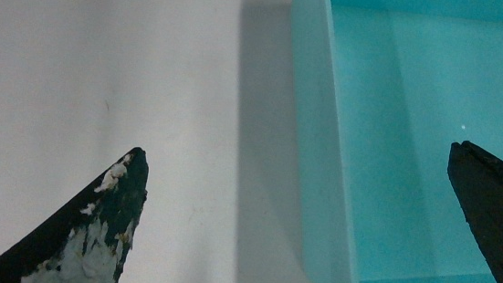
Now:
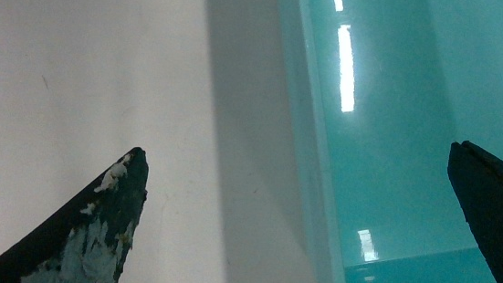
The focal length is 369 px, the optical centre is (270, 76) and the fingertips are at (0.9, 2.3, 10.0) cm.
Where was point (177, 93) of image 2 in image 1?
[210, 127]
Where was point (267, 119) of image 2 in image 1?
[279, 156]
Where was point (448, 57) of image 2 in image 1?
[416, 126]
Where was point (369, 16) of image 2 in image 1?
[360, 87]
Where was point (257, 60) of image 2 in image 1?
[275, 110]
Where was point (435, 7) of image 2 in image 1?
[408, 87]
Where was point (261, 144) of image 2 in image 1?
[273, 176]
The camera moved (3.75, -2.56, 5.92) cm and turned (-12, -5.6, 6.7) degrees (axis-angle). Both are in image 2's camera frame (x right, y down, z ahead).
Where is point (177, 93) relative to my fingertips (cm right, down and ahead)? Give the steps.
Same point in image 1: (210, 127)
Lens distortion: small
With the camera's turn undone = (210, 127) rotated by (12, 5.6, -6.7) degrees = (249, 54)
Disparity in x = 249 − 177 = 72 px
Pixels from centre = 249 − 270 = -21 px
Depth = (focal length × move right − pixels from centre × move ahead) / disparity = (369 × 3.75 − (-21) × 5.92) / 72 = (1383.75 − (-124.32)) / 72 = 1508.07 / 72 = 20.9 cm
Right of the camera = (x − centre x) × depth / focal length = (177 − 270) × 20.9 / 369 = -5.3 cm
Down from the camera = (y − centre y) × depth / focal length = (93 − 76) × 20.9 / 369 = 1.0 cm
From the fingertips = (right, down, depth) − fingertips = (-5.3, 1.0, 20.9) − (0.9, 2.3, 10.0) = (-6.2, -1.3, 10.9) cm
Would closing now pinch that exact spot? no
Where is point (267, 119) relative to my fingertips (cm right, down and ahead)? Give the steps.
Same point in image 1: (279, 156)
Lens distortion: small
With the camera's turn undone = (279, 156) rotated by (12, 5.6, -6.7) degrees = (319, 74)
Disparity in x = 319 − 267 = 52 px
Pixels from centre = 319 − 270 = 49 px
Depth = (focal length × move right − pixels from centre × move ahead) / disparity = (369 × 3.75 − 49 × 5.92) / 52 = (1383.75 − 290.08) / 52 = 1093.67 / 52 = 21.0 cm
Right of the camera = (x − centre x) × depth / focal length = (267 − 270) × 21.0 / 369 = -0.2 cm
Down from the camera = (y − centre y) × depth / focal length = (119 − 76) × 21.0 / 369 = 2.4 cm
From the fingertips = (right, down, depth) − fingertips = (-0.2, 2.4, 21.0) − (0.9, 2.3, 10.0) = (-1.1, 0.1, 11.0) cm
Would closing now pinch that exact spot? no
